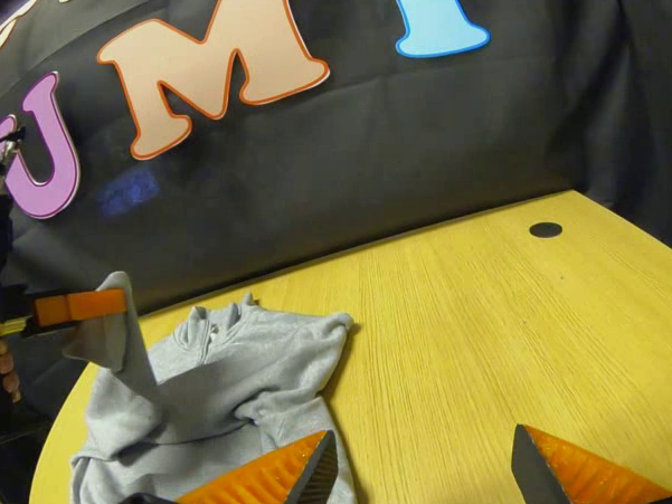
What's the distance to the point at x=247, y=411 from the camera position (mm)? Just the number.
339

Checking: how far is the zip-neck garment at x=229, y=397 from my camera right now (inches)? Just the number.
14.0

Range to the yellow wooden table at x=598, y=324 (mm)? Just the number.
300

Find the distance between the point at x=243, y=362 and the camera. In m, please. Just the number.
0.428

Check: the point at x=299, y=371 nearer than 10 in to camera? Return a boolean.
false

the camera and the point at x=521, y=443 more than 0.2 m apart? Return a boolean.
false

